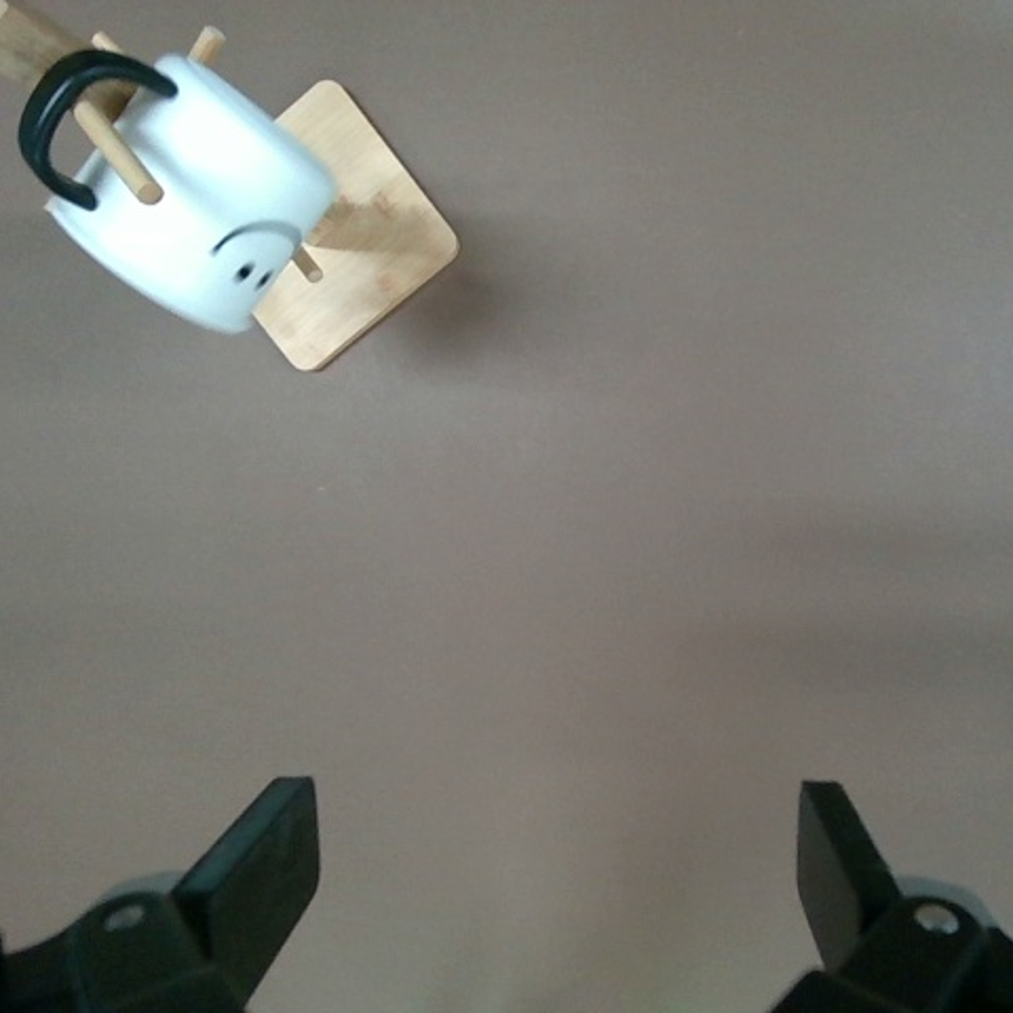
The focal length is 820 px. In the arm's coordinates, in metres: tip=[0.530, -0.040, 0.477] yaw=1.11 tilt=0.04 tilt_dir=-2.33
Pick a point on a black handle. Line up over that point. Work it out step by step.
Black handle: at (77, 72)
Going straight down, the gripper lands at: (619, 547)
Error right in the picture ≈ -0.194 m
Error up in the picture ≈ 0.223 m
Picture right, in the arm's axes = (cos(yaw), sin(yaw)) = (cos(1.11), sin(1.11)) = (0.445, 0.896)
Picture up, in the arm's axes = (-sin(yaw), cos(yaw)) = (-0.896, 0.445)
Move = error right × picture right + error up × picture up = -0.194 × (0.445, 0.896) + 0.223 × (-0.896, 0.445) = (-0.286, -0.075) m
New position = tip + move = (0.530, -0.040) + (-0.286, -0.075) = (0.244, -0.115) m
Distance to move = √((-0.286)² + (-0.075)²) = 0.296 m
Lined up before moving (within 0.02 m)? 0.296 ≥ 0.02, so no
